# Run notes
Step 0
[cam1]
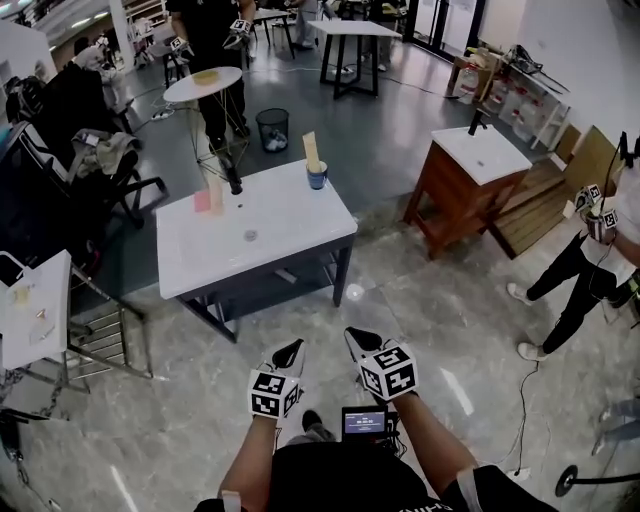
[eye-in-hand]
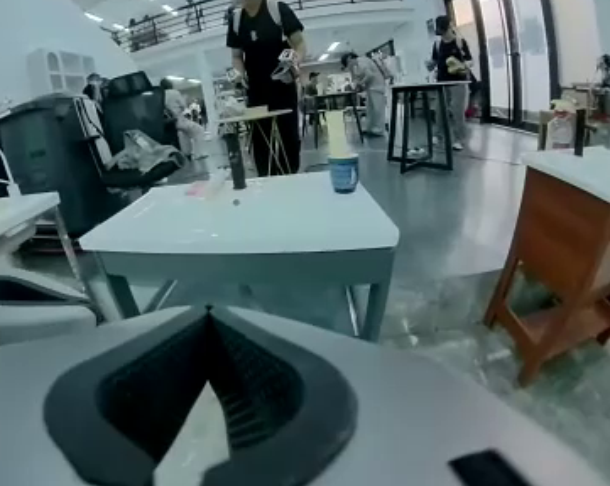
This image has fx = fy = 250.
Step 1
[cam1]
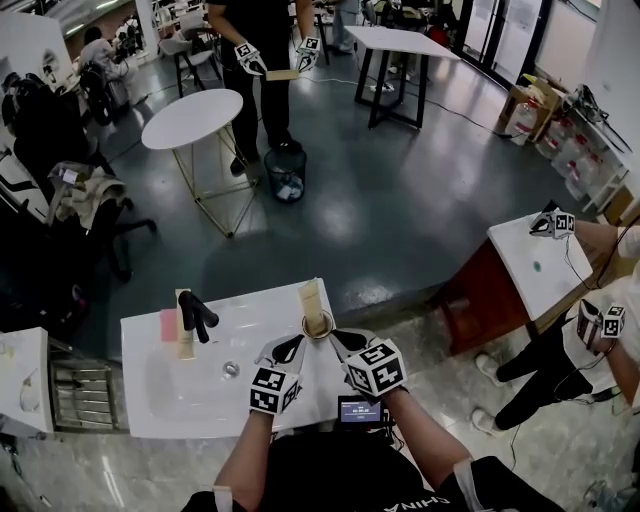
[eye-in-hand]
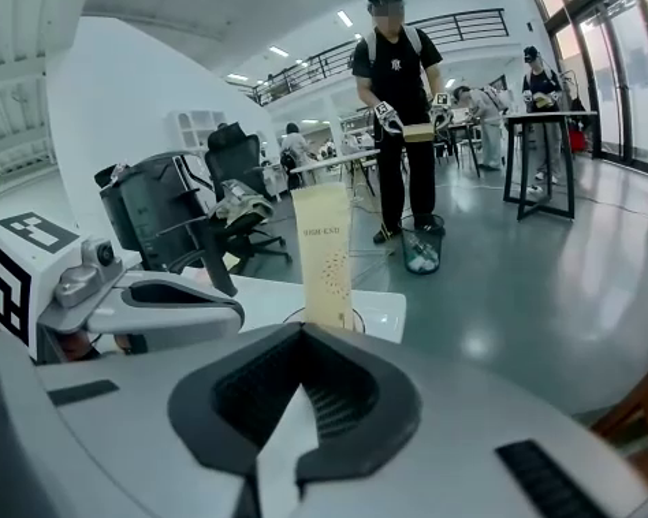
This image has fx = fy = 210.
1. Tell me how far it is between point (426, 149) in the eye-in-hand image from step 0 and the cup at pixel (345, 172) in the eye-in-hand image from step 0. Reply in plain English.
Straight-line distance, point (426, 149) in the eye-in-hand image from step 0 to the cup at pixel (345, 172) in the eye-in-hand image from step 0: 2.66 m.
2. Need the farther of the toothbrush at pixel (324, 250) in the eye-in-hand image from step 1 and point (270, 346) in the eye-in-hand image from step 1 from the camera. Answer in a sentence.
From the camera's viewpoint, the farther of the toothbrush at pixel (324, 250) in the eye-in-hand image from step 1 and point (270, 346) in the eye-in-hand image from step 1 is the toothbrush at pixel (324, 250) in the eye-in-hand image from step 1.
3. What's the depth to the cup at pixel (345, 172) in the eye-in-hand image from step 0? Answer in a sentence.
The range from the camera to the cup at pixel (345, 172) in the eye-in-hand image from step 0 is 0.63 m.
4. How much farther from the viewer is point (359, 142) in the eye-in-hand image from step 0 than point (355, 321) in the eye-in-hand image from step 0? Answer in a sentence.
Subtracting the depth of point (355, 321) in the eye-in-hand image from step 0 from that of point (359, 142) in the eye-in-hand image from step 0 gives 2.74 m.
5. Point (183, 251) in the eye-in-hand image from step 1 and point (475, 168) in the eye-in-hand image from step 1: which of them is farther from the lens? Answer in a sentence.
Checking point (183, 251) in the eye-in-hand image from step 1 against point (475, 168) in the eye-in-hand image from step 1, the farther from the camera turns out to be point (475, 168) in the eye-in-hand image from step 1.
